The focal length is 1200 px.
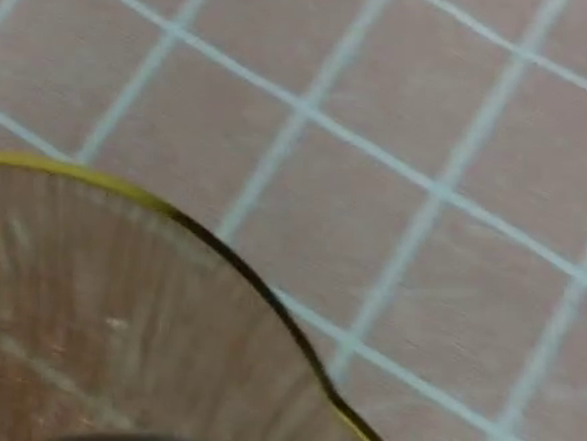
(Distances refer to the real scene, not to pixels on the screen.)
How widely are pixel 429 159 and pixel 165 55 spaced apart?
0.087 metres

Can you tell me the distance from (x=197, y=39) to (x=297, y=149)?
0.048m

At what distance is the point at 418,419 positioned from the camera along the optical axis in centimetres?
34.4

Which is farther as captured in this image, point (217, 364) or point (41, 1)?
point (41, 1)

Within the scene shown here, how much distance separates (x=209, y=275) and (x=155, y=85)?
0.381ft

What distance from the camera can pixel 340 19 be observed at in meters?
0.399

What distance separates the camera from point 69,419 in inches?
11.18

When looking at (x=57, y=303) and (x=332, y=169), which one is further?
(x=332, y=169)

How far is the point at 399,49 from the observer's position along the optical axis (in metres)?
0.399

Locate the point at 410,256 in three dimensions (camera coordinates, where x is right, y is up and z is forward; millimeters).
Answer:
(34, -11, 367)

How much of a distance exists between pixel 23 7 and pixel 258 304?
0.153 metres

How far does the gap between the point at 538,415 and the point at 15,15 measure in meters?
0.196

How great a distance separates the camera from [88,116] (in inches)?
14.19

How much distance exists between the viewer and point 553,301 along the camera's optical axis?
37.1 cm

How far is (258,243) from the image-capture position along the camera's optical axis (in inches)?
14.00

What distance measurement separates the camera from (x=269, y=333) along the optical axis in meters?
0.271

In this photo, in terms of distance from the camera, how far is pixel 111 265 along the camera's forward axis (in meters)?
0.273

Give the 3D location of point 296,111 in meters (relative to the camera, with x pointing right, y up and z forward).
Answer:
(0.000, 0.034, 0.379)

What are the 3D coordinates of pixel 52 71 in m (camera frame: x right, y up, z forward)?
(-0.073, 0.046, 0.364)

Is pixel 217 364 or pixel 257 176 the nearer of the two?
pixel 217 364

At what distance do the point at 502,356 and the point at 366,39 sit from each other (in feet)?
0.364
